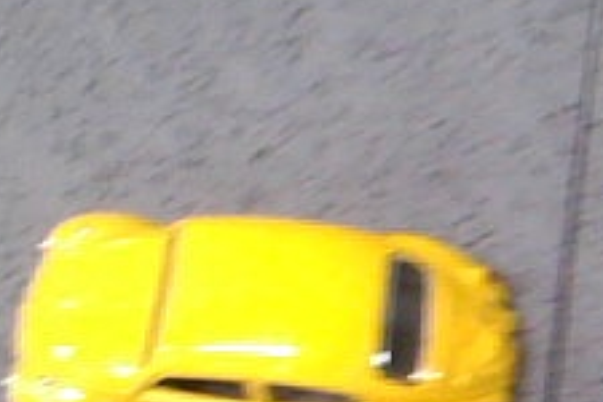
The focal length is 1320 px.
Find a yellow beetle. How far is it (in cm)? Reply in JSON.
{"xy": [349, 341], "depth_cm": 25.7}
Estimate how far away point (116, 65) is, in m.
0.332
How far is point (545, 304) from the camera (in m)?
0.295
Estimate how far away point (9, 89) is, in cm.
33.1
